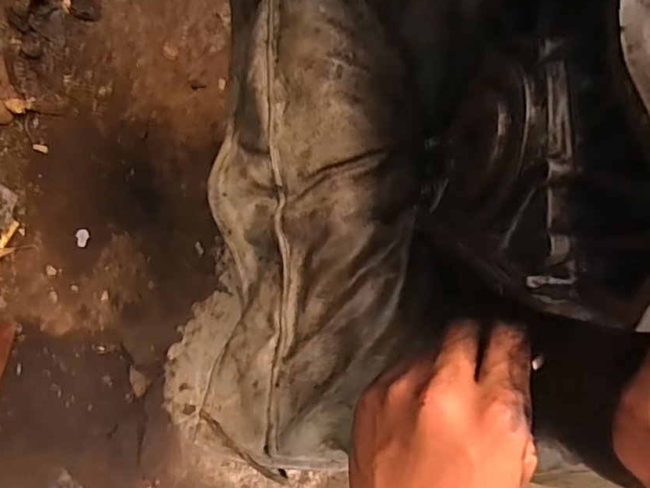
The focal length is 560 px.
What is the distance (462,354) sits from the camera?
25.6 cm

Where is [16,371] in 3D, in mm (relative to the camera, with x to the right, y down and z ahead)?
(-486, 199, 784)

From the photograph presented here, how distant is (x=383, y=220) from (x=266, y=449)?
0.173 metres

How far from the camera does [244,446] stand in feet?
1.194

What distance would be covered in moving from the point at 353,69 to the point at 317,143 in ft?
0.177

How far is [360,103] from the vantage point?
398 mm

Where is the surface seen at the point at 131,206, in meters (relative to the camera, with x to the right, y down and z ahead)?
(-0.327, -0.062, 0.894)

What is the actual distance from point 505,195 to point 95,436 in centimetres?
76.7

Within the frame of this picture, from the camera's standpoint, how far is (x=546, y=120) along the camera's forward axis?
273 millimetres

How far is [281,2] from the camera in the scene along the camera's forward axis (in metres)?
0.413

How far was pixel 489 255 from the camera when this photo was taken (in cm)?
28.6

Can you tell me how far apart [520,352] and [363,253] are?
149mm

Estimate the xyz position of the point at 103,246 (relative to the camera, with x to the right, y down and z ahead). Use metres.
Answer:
(-0.370, 0.004, 0.872)

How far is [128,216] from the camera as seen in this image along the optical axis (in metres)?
0.890

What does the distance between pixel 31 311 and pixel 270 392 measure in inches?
24.52

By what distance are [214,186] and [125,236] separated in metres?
0.526

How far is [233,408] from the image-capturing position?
384 millimetres

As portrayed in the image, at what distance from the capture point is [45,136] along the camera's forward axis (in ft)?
2.895
